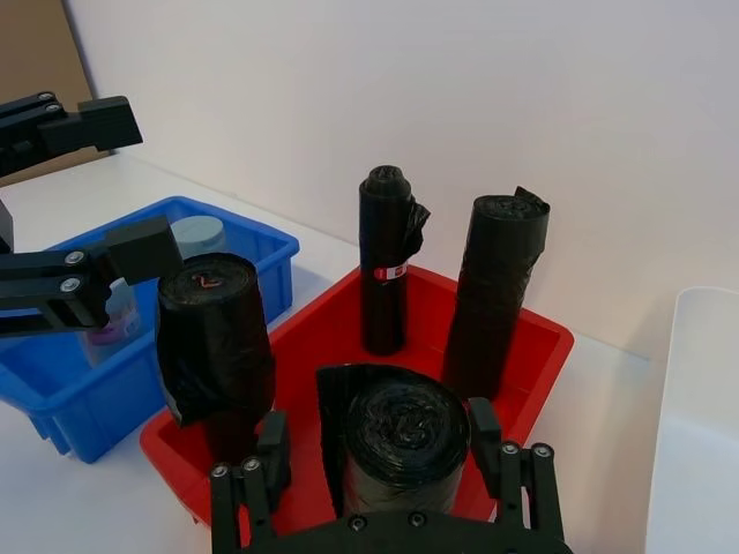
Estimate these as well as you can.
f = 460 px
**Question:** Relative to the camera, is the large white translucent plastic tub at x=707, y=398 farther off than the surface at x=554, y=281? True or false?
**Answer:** false

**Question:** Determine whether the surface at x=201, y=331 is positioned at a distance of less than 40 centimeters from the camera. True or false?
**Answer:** true

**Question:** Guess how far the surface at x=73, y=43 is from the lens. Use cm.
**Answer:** 67.5 centimeters

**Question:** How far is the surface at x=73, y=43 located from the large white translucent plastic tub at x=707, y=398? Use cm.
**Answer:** 88.8 centimeters

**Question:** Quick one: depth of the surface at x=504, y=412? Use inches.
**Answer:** 13.7 inches

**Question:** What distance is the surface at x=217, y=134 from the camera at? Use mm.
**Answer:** 606 millimeters

